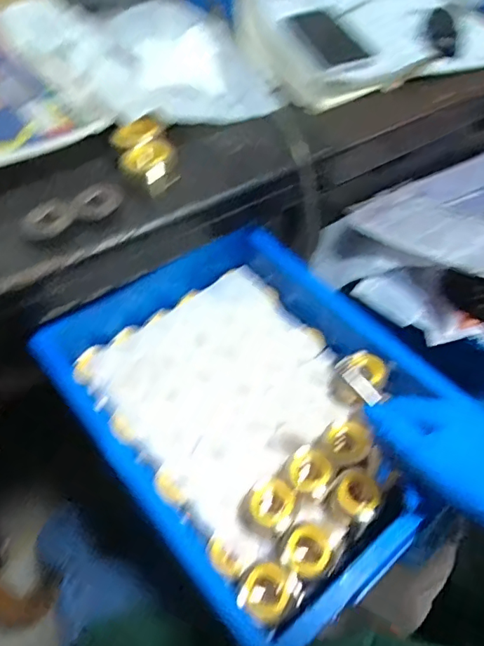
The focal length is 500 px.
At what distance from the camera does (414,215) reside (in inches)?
27.23

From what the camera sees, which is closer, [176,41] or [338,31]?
[176,41]

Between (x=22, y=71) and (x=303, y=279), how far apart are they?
1.249 feet

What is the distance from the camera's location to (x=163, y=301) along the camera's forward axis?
0.557m

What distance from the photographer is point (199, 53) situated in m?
0.550

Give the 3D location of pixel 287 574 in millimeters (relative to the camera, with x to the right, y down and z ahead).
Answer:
(33, 185, 365)

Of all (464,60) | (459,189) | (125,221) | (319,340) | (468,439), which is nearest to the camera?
(468,439)

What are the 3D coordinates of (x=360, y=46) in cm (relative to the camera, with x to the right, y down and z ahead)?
(14.6, -34.1, 61.6)

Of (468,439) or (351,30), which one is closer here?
(468,439)

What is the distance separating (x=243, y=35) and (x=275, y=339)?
37.1 centimetres

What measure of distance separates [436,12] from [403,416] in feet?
1.957

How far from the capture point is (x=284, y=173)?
504mm

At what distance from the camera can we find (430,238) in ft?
2.072

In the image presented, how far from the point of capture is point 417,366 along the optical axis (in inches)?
17.74

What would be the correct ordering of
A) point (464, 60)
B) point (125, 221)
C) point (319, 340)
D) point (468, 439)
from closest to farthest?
point (468, 439) < point (125, 221) < point (319, 340) < point (464, 60)

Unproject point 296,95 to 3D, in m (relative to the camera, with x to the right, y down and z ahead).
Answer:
(0.063, -0.264, 0.579)

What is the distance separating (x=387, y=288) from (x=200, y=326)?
10.62 inches

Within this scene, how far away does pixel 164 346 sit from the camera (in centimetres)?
52.4

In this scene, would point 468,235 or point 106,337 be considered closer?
point 106,337

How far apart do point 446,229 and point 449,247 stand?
0.047 m

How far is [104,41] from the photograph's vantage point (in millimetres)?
560

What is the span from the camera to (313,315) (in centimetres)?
51.8

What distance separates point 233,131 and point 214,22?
165 millimetres
